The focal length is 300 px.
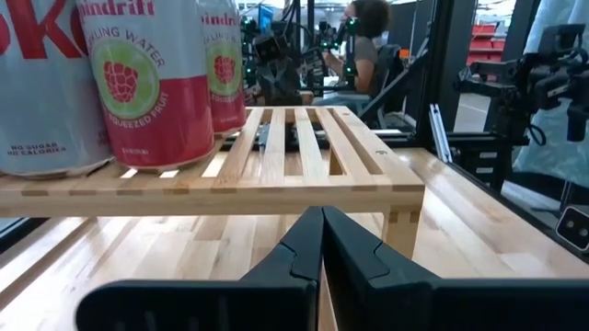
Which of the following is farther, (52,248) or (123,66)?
(52,248)

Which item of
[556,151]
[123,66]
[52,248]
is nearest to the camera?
[123,66]

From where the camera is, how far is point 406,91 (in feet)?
2.468

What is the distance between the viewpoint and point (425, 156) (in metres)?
0.713

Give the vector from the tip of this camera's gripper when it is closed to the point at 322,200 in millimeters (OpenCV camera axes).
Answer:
(5, 0, 66)

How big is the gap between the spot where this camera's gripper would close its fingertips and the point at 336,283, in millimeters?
29

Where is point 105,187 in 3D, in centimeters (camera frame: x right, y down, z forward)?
(-11.1, 1.1, 17.2)

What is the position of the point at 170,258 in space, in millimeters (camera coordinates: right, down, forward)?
(-157, 113, 370)

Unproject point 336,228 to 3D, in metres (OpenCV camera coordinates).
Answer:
(0.011, 0.017, 0.084)

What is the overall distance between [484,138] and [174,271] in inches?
31.61

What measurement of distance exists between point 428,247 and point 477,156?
0.528m

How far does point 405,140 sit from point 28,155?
2.497 feet

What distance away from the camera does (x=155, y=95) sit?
168mm

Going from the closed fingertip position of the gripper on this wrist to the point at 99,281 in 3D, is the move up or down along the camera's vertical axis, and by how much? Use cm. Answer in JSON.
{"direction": "down", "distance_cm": 11.0}

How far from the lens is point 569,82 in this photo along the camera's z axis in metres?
0.595

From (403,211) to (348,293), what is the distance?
12.0cm

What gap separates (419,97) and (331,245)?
75.7 centimetres

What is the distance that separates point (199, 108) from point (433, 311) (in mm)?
183

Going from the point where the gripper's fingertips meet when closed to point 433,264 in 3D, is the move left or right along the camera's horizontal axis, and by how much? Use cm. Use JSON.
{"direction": "right", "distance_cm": 15.7}

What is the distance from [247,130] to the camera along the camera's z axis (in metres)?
0.284

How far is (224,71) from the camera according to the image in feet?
0.790

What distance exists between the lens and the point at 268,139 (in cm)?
25.5

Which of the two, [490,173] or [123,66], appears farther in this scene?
[490,173]

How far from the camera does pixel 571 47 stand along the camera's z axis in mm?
603

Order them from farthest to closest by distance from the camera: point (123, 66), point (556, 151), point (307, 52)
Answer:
point (556, 151) → point (307, 52) → point (123, 66)

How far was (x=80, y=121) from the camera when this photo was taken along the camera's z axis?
17.7 cm
